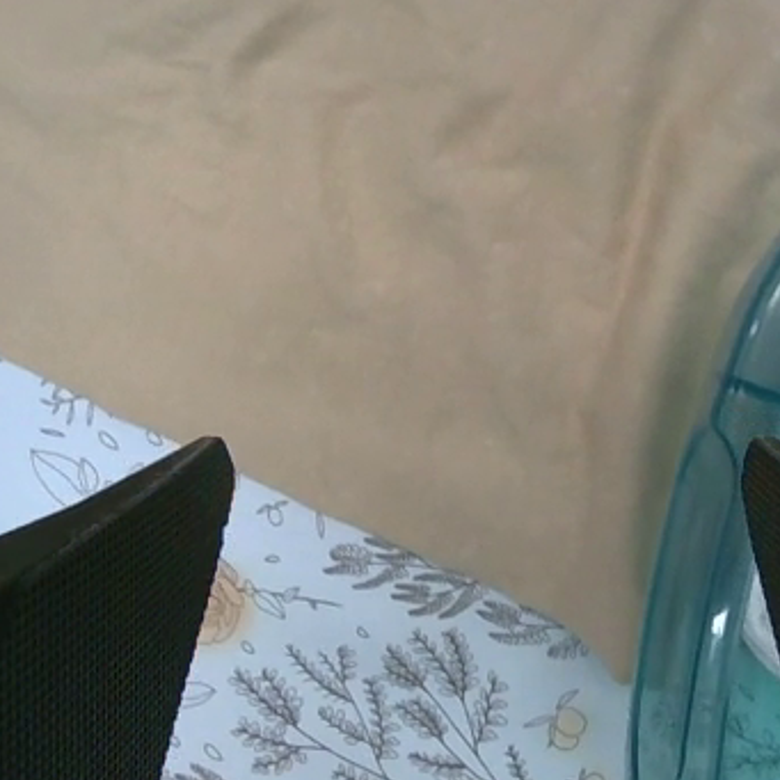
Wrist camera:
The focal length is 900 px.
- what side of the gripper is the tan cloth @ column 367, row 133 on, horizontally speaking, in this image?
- Left
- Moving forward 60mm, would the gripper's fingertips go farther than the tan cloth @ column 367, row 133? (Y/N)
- N
